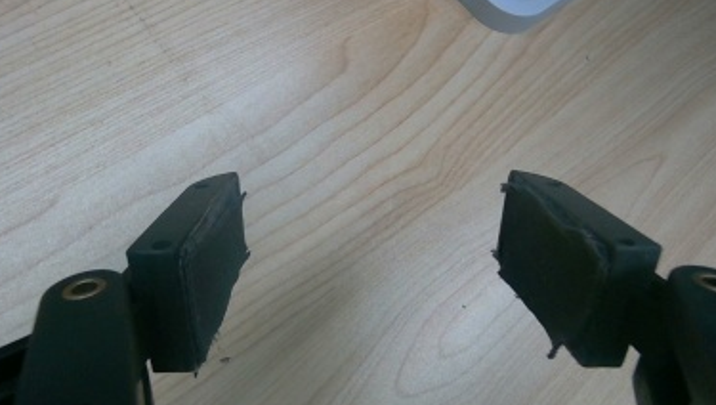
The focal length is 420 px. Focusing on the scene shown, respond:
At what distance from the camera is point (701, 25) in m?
0.246

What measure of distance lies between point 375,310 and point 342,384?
29mm

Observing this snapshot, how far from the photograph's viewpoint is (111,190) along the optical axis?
0.493ft

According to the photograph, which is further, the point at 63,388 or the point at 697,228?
the point at 697,228

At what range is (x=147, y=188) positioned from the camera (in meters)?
0.153

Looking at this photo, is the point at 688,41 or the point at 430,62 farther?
the point at 688,41

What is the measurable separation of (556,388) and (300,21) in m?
0.189

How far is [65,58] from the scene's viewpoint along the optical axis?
162mm

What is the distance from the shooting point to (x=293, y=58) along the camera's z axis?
183 mm

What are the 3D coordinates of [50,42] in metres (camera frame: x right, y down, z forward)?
(-0.123, -0.064, 0.162)

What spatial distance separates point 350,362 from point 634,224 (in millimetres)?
146

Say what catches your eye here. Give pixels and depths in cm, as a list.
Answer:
- rack (516, 4): 20.6 cm

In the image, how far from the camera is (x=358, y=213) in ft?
0.549

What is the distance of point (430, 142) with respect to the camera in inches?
7.27

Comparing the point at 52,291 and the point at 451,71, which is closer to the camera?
the point at 52,291

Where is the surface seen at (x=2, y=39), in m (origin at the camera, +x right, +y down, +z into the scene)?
(-0.139, -0.064, 0.159)

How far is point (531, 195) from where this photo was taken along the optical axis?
0.095 m

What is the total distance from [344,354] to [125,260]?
0.085 meters
